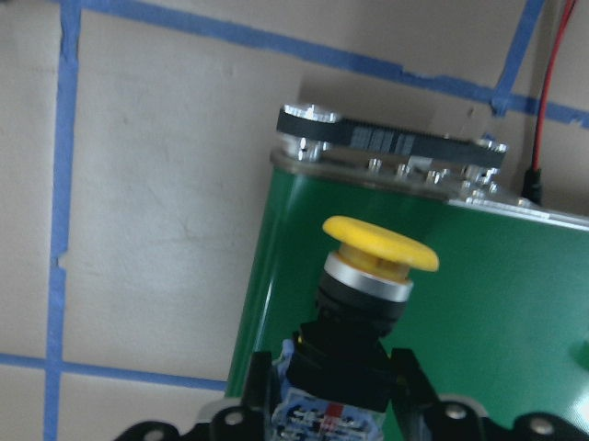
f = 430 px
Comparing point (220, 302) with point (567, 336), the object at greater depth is point (220, 302).
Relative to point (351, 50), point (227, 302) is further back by 53 millimetres.
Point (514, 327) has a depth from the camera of 222 millimetres.
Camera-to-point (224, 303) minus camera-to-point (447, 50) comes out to 48 millimetres.
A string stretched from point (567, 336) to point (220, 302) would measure 204 millimetres.
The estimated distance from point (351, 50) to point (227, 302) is 174 millimetres.
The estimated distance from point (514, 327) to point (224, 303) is 174 millimetres.
